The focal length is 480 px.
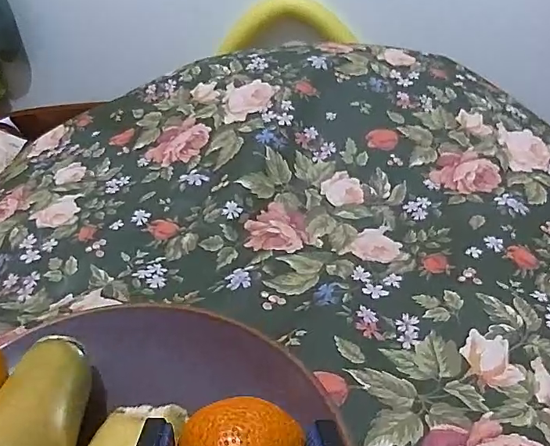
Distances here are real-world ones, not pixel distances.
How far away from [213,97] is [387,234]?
0.758 feet

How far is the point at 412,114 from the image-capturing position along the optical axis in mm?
431

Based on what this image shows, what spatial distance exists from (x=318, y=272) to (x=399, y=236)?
70mm

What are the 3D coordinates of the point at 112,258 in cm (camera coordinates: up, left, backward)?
(-2.3, 11.5, -32.9)

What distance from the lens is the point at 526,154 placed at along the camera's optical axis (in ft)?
1.313

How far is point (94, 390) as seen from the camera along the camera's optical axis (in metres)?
0.187

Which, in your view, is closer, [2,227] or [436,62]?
[2,227]

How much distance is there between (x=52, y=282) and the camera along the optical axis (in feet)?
1.019

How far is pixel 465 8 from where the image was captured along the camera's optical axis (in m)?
1.111

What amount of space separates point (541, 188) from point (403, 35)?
973 millimetres

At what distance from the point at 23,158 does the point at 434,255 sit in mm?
470

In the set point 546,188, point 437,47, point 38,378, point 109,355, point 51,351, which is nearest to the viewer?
point 38,378

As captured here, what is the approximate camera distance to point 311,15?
120.0 centimetres

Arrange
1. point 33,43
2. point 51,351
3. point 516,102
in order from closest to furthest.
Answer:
point 51,351, point 516,102, point 33,43

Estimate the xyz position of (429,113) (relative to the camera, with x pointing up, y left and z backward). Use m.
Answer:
(0.106, -0.144, -0.432)

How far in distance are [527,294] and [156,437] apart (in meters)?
0.243

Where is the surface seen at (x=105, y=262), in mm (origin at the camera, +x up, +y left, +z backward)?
(-25, 119, -326)

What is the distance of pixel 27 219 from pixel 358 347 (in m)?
0.295

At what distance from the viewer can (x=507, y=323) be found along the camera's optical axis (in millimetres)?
237

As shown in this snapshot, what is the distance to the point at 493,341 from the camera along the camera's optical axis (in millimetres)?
227

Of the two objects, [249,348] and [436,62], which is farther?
[436,62]

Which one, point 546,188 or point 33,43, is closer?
point 546,188

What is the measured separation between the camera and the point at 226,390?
179mm
